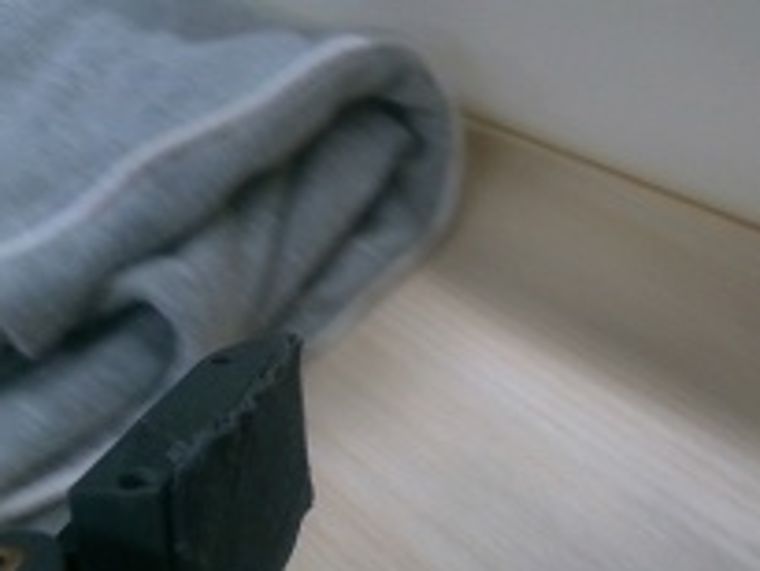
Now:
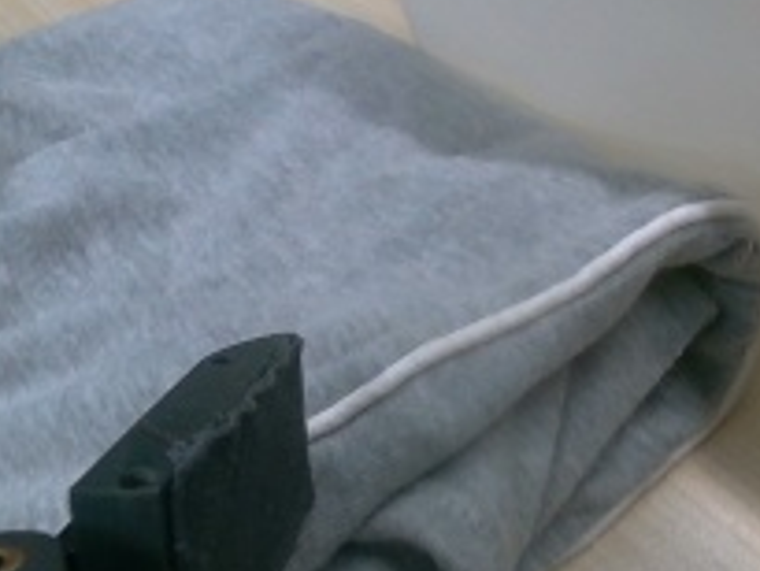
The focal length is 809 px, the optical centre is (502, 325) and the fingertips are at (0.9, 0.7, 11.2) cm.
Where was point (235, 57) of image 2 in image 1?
out of view
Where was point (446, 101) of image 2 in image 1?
[210, 9]
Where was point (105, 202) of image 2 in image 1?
out of view
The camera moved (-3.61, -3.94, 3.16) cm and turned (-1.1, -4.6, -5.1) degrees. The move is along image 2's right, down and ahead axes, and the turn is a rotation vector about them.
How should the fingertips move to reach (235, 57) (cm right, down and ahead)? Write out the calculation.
Match in image 1: out of view, so can't triangulate
Depth by eye ~ 20.1 cm
Right of the camera = (x - centre x) * depth / focal length = (235 - 502) * 20.1 / 809 = -6.6 cm
Down from the camera = (y - centre y) * depth / focal length = (57 - 325) * 20.1 / 809 = -6.7 cm
From the fingertips = (right, down, depth) - fingertips = (-6.6, -6.7, 20.1) - (0.9, 0.7, 11.2) = (-7.5, -7.4, 8.9) cm
If I closed now, would that point be between the fingertips? no
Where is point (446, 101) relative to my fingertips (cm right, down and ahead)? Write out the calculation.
Match in image 1: (210, 9)
Lens distortion: small
Corrected for the turn = (210, 9) rotated by (1.1, 4.6, 5.1) degrees = (309, -23)
Disparity in x = 309 - 446 = -137 px
Pixels from centre = 309 - 502 = -193 px
Depth = (focal length * move right - pixels from centre * move ahead) / disparity = (809 * (-3.61) - (-193) * 3.16) / (-137) = (-2920.49 - (-609.88)) / (-137) = -2310.61 / (-137) = 16.9 cm
Right of the camera = (x - centre x) * depth / focal length = (446 - 502) * 16.9 / 809 = -1.2 cm
Down from the camera = (y - centre y) * depth / focal length = (101 - 325) * 16.9 / 809 = -4.7 cm
From the fingertips = (right, down, depth) - fingertips = (-1.2, -4.7, 16.9) - (0.9, 0.7, 11.2) = (-2.1, -5.4, 5.7) cm
If I closed now, would that point be between the fingertips? no
